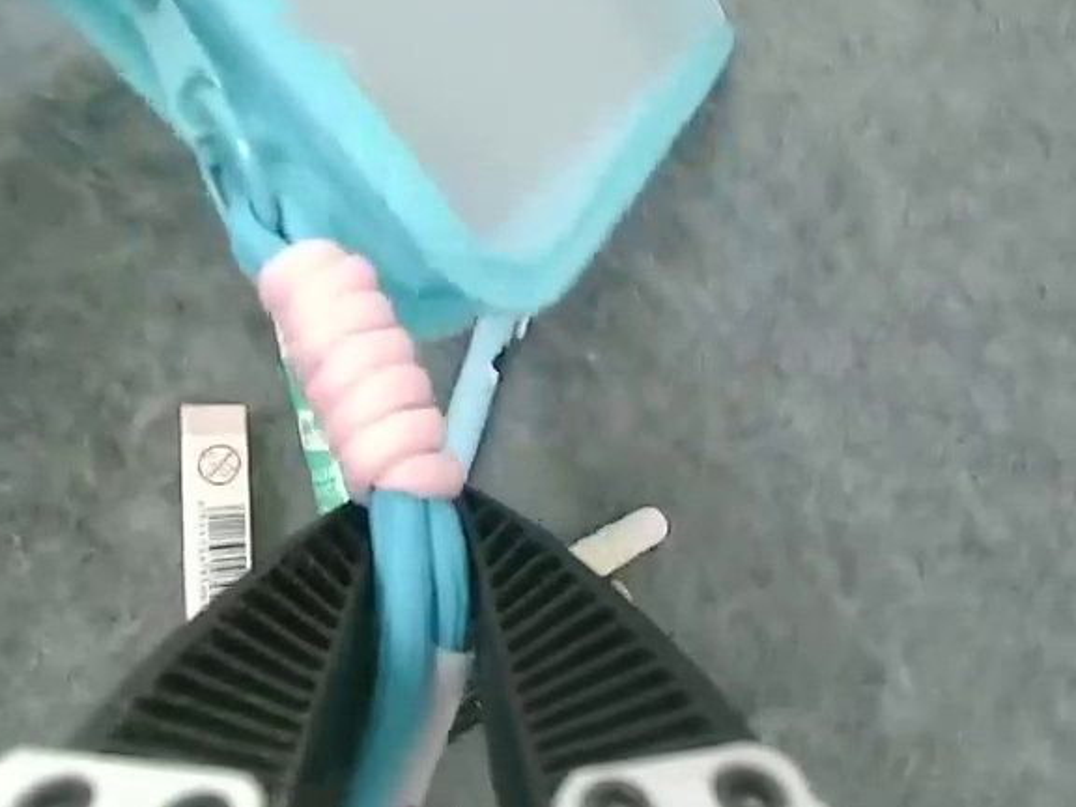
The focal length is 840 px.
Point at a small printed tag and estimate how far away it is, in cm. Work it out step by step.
Position in the image: (213, 451)
Edges: (184, 511), (249, 510)
Size in the image = √((249 − 184)² + (511 − 510)²) = 65 px
Actual size ≈ 1.5 cm
Depth = focal length × actual size / size in the image = 840 × 1.5 / 65 = 19.4 cm
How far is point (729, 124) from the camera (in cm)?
28.8
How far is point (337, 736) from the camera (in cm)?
9.5
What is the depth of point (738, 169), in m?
0.29
